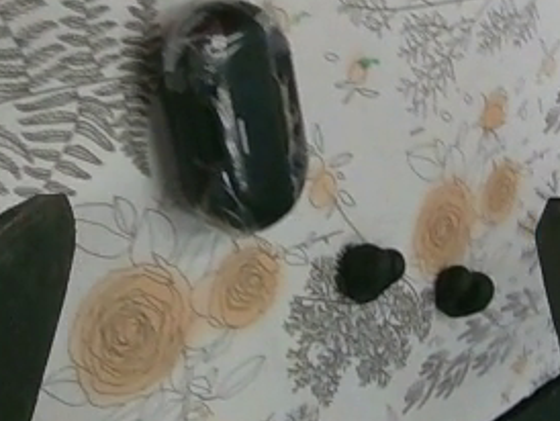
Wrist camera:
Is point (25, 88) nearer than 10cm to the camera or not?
No.
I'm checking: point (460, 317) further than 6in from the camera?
Yes.
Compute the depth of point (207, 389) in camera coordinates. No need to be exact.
Around 26cm.
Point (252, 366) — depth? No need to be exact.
Around 27cm.
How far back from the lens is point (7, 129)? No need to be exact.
Around 19cm.
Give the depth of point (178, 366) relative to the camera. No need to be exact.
Around 25cm.
